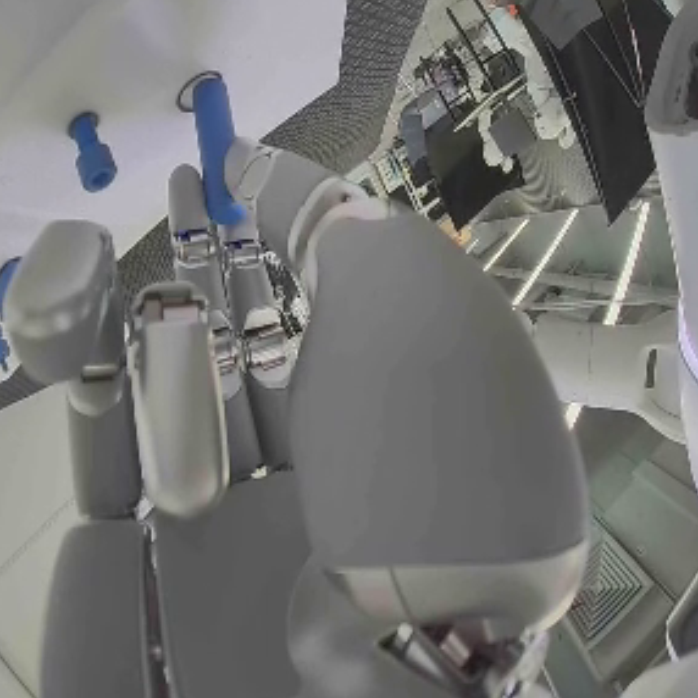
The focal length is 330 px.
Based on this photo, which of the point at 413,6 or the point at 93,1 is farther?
the point at 413,6

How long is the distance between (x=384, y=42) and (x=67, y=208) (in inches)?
9.04

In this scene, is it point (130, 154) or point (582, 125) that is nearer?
point (130, 154)

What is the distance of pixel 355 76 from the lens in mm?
224

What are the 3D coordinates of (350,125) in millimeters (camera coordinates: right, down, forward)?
(4, -200, 331)

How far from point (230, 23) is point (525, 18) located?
2131 millimetres

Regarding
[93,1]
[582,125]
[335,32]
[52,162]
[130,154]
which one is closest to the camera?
[93,1]

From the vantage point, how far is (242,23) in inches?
3.78

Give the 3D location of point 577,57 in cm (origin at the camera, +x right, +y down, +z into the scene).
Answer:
(146.5, -134.5, 139.9)

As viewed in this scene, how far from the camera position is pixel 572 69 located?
57.69 inches

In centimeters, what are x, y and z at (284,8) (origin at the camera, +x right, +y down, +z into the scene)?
(-2.6, -11.3, 10.4)

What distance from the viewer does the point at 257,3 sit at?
92 millimetres

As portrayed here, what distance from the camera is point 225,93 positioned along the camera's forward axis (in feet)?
0.35

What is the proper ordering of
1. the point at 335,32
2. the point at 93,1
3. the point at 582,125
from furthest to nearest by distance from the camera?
the point at 582,125 > the point at 335,32 > the point at 93,1

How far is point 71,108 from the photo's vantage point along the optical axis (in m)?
0.07

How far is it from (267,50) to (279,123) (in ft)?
0.27

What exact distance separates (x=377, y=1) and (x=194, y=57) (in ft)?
0.39

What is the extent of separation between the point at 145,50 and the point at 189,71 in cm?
2.6

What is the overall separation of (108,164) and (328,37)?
0.437ft

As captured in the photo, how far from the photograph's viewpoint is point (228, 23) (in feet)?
0.30

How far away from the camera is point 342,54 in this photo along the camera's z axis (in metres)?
0.18

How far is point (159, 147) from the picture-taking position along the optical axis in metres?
0.13

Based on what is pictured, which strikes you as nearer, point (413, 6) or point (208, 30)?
point (208, 30)
